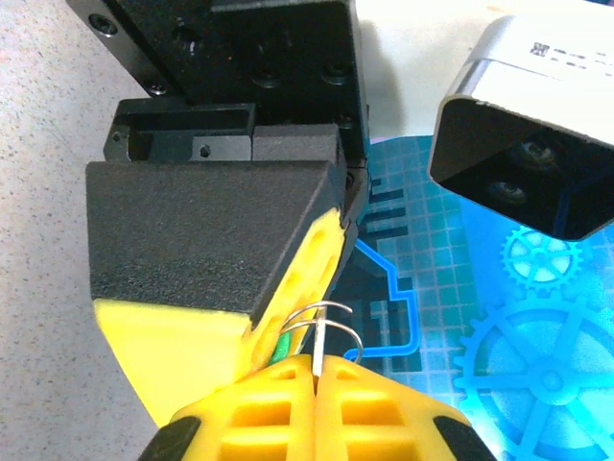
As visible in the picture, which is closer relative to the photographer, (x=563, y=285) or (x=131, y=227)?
(x=131, y=227)

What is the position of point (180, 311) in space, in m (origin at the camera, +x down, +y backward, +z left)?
(0.015, -0.073, 0.025)

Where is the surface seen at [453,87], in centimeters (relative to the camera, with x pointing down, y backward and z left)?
(-3.0, -7.6, -3.0)

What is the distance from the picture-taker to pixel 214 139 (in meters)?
0.090

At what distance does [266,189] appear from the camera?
0.256 feet

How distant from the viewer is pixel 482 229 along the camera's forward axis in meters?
0.716

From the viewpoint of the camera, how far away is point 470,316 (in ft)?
2.203

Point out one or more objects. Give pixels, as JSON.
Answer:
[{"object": "keyring", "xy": [326, 329]}]

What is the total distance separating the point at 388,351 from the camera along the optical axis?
70.6 centimetres

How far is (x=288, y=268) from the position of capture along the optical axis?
77 millimetres

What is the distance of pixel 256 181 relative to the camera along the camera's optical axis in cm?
7.9

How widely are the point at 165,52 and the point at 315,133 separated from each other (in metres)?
0.036

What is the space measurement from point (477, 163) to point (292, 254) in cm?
4.9

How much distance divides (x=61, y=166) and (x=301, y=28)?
0.451 meters

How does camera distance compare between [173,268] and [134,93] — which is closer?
[173,268]

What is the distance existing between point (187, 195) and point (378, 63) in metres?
0.059

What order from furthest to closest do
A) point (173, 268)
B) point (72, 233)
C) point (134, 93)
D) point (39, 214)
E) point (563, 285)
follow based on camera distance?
1. point (563, 285)
2. point (134, 93)
3. point (72, 233)
4. point (39, 214)
5. point (173, 268)

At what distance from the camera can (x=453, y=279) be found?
0.706 m
